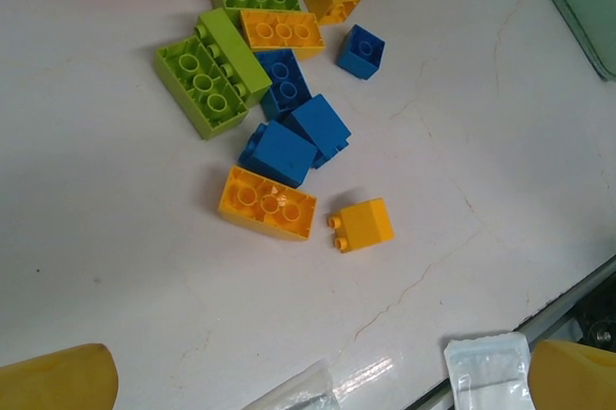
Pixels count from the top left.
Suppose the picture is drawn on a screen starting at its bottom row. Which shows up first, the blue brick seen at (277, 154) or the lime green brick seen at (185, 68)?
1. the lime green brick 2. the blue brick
2. the blue brick
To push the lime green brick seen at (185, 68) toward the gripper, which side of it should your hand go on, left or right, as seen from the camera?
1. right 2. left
2. left
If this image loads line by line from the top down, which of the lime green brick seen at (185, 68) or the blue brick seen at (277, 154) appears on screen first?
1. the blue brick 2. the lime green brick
2. the lime green brick
